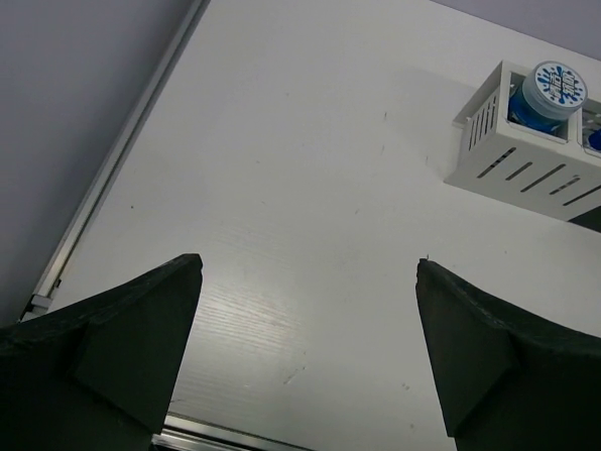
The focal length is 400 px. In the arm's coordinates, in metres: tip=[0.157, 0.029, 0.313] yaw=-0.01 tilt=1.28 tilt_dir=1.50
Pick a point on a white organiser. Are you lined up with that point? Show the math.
White organiser: pixel (533, 174)
Where the gripper would land if lowered vertically: (264, 342)
Error right in the picture ≈ 0.305 m
Error up in the picture ≈ 0.194 m
Picture right, in the arm's axes = (cos(yaw), sin(yaw)) = (cos(-0.01), sin(-0.01)) = (1.000, -0.010)
Picture up, in the arm's axes = (-sin(yaw), cos(yaw)) = (0.010, 1.000)
Move = error right × picture right + error up × picture up = 0.305 × (1.000, -0.010) + 0.194 × (0.010, 1.000) = (0.307, 0.191) m
Target = tip + move = (0.157, 0.029) + (0.307, 0.191) = (0.464, 0.220) m
Length of the move = √(0.307² + 0.191²) = 0.362 m
Lined up (within 0.02 m)? 0.362 ≥ 0.02, so no
